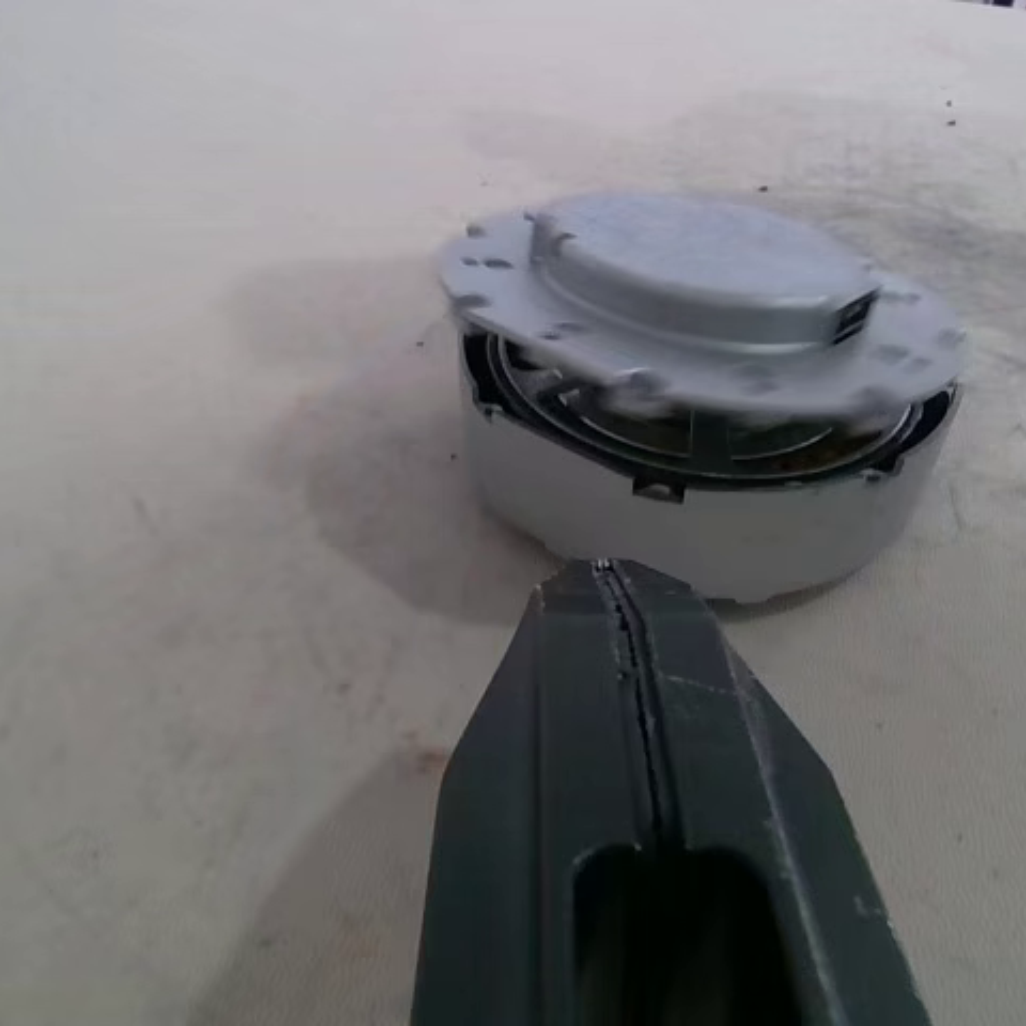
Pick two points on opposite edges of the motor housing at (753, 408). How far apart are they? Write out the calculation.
Actual size ≈ 7.7 cm
Edge pixels: (455, 322), (937, 461)
Size in the image = √((937 − 455)² + (461 − 322)²) = 502 px
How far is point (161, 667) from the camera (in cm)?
11.3
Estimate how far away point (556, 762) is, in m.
0.061
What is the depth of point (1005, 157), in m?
0.283
